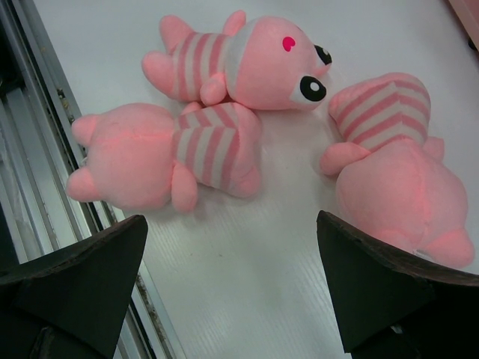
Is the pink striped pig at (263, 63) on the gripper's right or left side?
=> right
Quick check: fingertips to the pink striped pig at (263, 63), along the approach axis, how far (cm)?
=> 18.4 cm
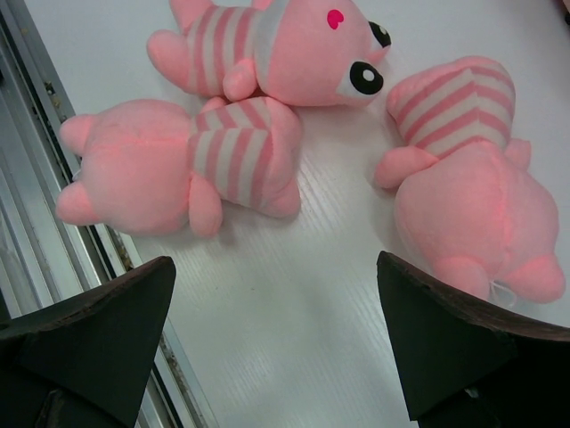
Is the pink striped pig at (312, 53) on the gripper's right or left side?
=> right
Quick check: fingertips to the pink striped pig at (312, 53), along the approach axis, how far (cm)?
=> 17.8 cm
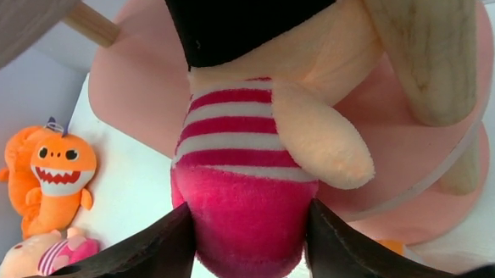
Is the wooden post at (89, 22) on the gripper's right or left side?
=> left
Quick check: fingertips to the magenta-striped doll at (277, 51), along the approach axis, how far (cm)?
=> 3.0 cm
